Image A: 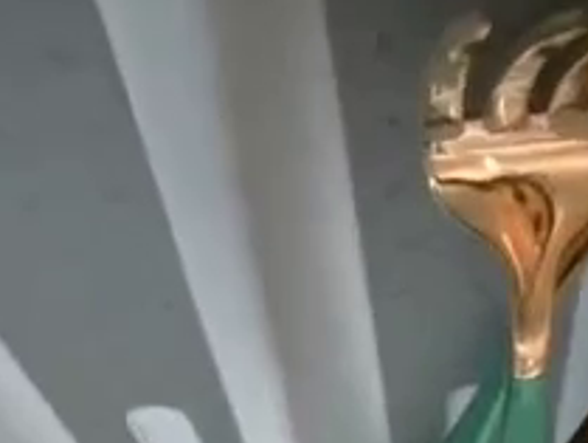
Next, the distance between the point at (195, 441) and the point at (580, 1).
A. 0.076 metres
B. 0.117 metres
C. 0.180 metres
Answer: B
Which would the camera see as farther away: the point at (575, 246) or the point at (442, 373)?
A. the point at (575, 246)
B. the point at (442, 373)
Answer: B
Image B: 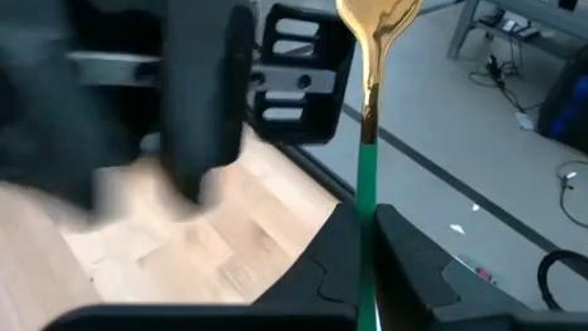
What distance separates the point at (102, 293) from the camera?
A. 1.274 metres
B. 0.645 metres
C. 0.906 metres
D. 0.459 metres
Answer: D
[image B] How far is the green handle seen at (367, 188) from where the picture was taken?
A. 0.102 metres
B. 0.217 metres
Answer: A
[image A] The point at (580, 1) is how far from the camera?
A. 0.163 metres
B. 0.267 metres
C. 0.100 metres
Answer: C
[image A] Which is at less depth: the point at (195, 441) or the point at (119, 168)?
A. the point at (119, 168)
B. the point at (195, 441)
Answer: A
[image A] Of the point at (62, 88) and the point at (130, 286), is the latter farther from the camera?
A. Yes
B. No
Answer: A
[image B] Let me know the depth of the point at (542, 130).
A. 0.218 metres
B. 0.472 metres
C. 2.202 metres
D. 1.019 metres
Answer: C
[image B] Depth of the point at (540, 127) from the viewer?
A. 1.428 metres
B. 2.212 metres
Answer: B
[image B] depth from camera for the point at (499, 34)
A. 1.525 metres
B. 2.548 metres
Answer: B
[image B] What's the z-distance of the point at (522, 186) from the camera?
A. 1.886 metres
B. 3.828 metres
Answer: A
